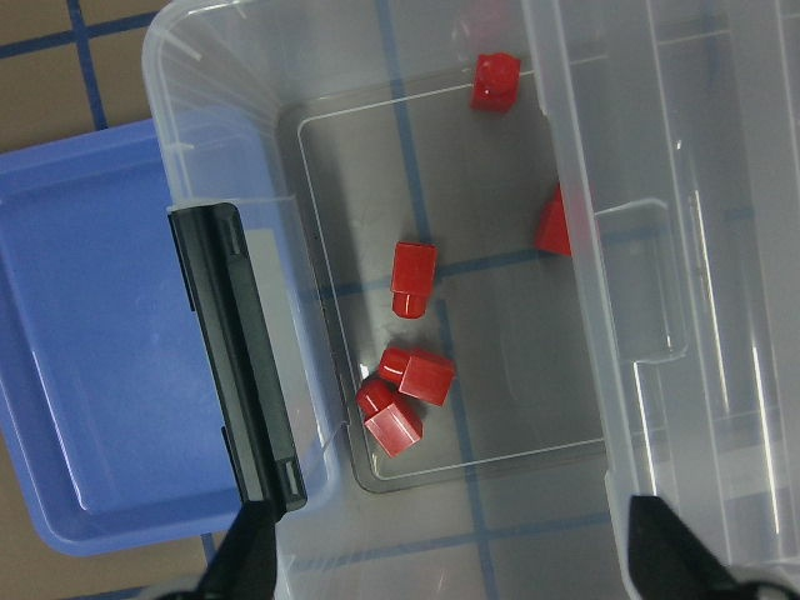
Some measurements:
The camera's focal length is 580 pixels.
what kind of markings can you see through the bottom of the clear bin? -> crossing blue lines
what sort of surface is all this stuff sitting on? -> It's on a brown surface with blue lines across it.
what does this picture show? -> A clear plastic bin with five red block-like pieces in it, next to a blue tray, with dark gripper tips at the bottom edge.
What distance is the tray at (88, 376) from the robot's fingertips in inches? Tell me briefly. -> My estimate: 16.9in.
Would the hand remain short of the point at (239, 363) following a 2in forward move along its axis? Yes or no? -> yes
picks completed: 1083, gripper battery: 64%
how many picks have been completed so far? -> 1083 picks have been completed.
